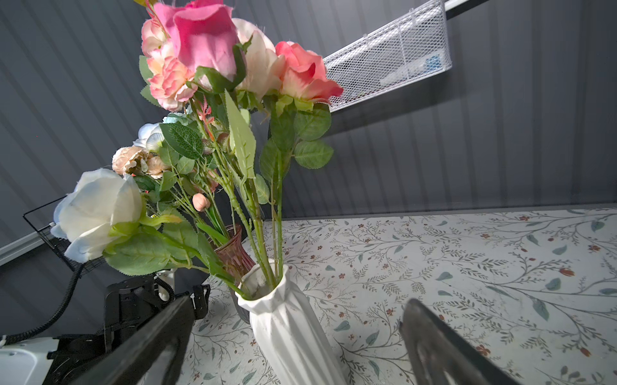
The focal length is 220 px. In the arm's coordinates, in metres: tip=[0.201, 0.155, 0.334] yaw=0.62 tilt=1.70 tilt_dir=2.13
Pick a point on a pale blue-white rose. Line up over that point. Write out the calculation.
Pale blue-white rose: at (100, 214)
Where the gripper would land: below the picture
Gap right in the picture ≈ -0.154 m
Gap up in the picture ≈ 0.098 m
Picture right, in the arm's axes = (cos(yaw), sin(yaw)) = (cos(0.62), sin(0.62)) = (0.814, 0.581)
Picture up, in the arm's axes = (-sin(yaw), cos(yaw)) = (-0.581, 0.814)
Move = gap right · picture right + gap up · picture up = -0.154 · (0.814, 0.581) + 0.098 · (-0.581, 0.814) = (-0.182, -0.010) m
New position = tip + move = (0.201, 0.155) + (-0.182, -0.010) = (0.019, 0.145) m
Length of the move = √((-0.182)² + (-0.010)²) = 0.182 m
Lined up to begin with (within 0.02 m)? 0.182 ≥ 0.02, so no
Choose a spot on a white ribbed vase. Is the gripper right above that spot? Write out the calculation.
White ribbed vase: at (290, 332)
Where the gripper would land: below the picture
Gap right in the picture ≈ -0.060 m
Gap up in the picture ≈ 0.113 m
Picture right, in the arm's axes = (cos(yaw), sin(yaw)) = (cos(0.62), sin(0.62)) = (0.814, 0.581)
Picture up, in the arm's axes = (-sin(yaw), cos(yaw)) = (-0.581, 0.814)
Move = gap right · picture right + gap up · picture up = -0.060 · (0.814, 0.581) + 0.113 · (-0.581, 0.814) = (-0.114, 0.057) m
New position = tip + move = (0.201, 0.155) + (-0.114, 0.057) = (0.087, 0.212) m
Length of the move = √((-0.114)² + 0.057²) = 0.127 m
Lined up (within 0.02 m)? 0.127 ≥ 0.02, so no
